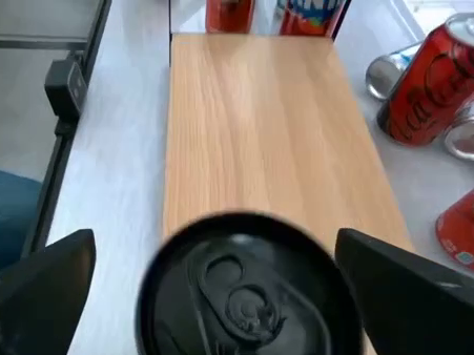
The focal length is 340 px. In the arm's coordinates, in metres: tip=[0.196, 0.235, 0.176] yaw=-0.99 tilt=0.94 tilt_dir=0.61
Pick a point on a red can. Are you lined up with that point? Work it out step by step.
Red can: at (462, 53)
Spot straight below the gripper: (212, 329)
Gap right in the image ~ 0.218 m
Gap up in the image ~ 0.211 m
Image right, in the arm's axes = (cos(yaw), sin(yaw)) = (cos(-0.99), sin(-0.99)) = (0.549, -0.836)
Image up, in the arm's axes = (-sin(yaw), cos(yaw)) = (0.836, 0.549)
Move = gap right * image right + gap up * image up = 0.218 * (0.549, -0.836) + 0.211 * (0.836, 0.549) = (0.296, -0.066) m
Target = tip + move = (0.196, 0.235) + (0.296, -0.066) = (0.492, 0.169) m
Length of the move = sqrt(0.296**2 + (-0.066)**2) = 0.303 m
Lined up (within 0.02 m)? 0.303 >= 0.02, so no
